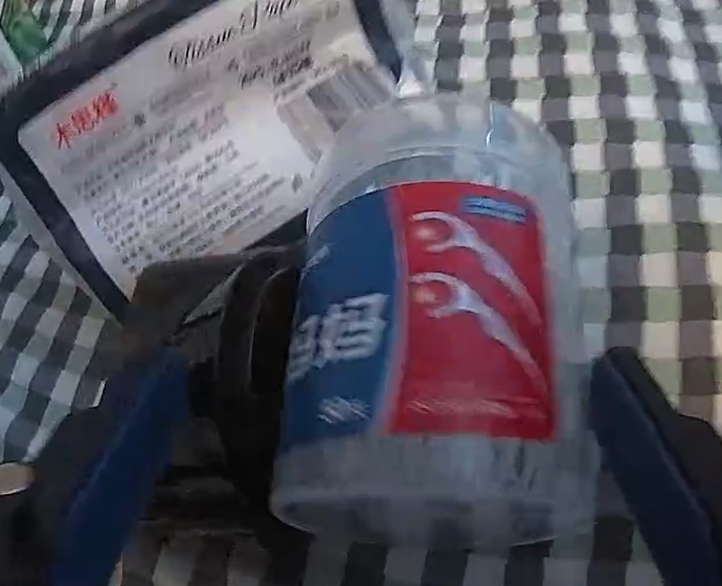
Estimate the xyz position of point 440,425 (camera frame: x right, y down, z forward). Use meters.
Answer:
(0.012, 0.021, 0.100)

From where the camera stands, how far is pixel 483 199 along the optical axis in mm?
118

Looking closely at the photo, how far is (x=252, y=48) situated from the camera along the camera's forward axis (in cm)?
16.6

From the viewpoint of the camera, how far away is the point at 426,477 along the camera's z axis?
9.8 centimetres

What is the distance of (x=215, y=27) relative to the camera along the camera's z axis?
0.519 feet

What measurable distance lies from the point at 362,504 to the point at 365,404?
18 mm

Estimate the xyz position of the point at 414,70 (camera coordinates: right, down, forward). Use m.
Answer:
(0.016, -0.067, 0.187)

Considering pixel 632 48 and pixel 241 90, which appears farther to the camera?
pixel 632 48

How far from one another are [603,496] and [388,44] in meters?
0.14

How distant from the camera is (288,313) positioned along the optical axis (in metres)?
0.13

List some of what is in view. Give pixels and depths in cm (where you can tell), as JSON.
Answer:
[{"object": "clear jar", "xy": [444, 335]}, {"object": "tissue pack", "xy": [203, 147], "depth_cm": 17.5}]

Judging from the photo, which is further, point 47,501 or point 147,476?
point 147,476

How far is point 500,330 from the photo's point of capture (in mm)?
108

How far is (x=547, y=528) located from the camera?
0.12 m

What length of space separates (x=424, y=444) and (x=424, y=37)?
177 millimetres

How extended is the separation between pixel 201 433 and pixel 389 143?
7.0 centimetres

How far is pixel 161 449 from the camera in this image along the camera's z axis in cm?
10.1

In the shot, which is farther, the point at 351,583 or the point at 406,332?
the point at 351,583
